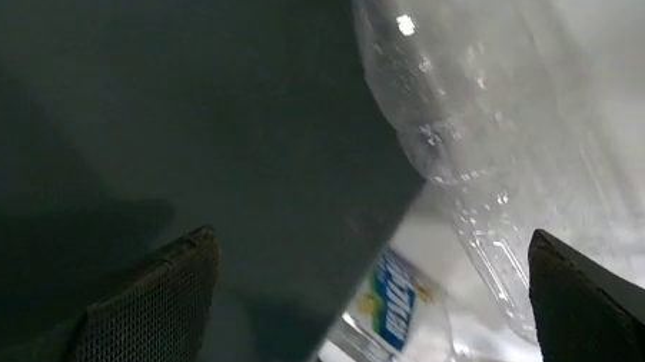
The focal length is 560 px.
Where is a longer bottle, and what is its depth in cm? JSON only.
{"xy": [458, 75], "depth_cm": 25.5}
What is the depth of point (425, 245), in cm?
36.8
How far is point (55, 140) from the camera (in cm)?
13.5
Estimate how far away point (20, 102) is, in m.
0.129
